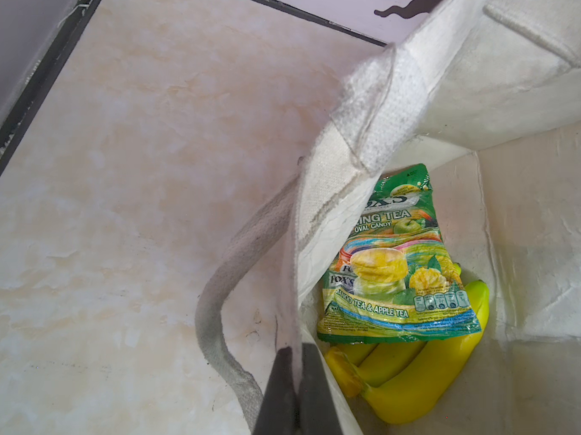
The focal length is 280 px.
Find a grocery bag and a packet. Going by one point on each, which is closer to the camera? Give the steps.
Grocery bag: pixel (536, 92), depth ≈ 17.2 cm
Packet: pixel (395, 296), depth ≈ 25.5 cm
Compare the depths: 17.2 < 25.5
Closer: grocery bag
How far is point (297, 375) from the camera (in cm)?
7.7
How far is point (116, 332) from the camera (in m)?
0.278
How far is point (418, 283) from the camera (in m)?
0.253
